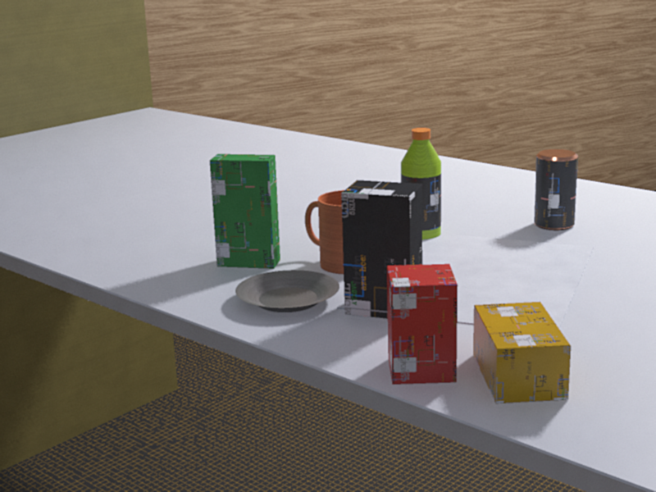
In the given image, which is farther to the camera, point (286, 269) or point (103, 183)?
point (103, 183)

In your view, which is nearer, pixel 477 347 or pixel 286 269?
pixel 477 347

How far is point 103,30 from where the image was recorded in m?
2.61

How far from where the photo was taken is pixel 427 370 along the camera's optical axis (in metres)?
1.13

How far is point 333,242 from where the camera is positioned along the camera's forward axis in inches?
57.81

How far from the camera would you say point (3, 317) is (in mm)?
2555

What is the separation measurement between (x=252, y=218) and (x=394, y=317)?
439 mm

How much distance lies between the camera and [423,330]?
1115 mm

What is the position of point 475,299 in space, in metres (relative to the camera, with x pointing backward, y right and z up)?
(-1.365, 0.199, -0.073)

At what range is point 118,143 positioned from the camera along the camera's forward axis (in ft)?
7.71

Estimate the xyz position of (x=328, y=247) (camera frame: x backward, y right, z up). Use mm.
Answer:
(-1477, 1, -2)

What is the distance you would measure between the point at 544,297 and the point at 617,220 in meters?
0.38

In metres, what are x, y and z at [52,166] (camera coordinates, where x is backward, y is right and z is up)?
(-2.159, -0.588, 0.169)

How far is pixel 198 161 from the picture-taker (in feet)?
7.09

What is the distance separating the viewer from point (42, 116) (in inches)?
99.43

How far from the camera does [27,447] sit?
2.69m

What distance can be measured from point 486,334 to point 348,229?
0.26m

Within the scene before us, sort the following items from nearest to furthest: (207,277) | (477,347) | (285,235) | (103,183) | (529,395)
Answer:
(529,395) → (477,347) → (207,277) → (285,235) → (103,183)

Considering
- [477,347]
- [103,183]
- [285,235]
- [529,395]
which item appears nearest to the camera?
[529,395]

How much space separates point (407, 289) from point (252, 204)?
44.5cm

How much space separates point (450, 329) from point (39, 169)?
1295 mm

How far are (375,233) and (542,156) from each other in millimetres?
460
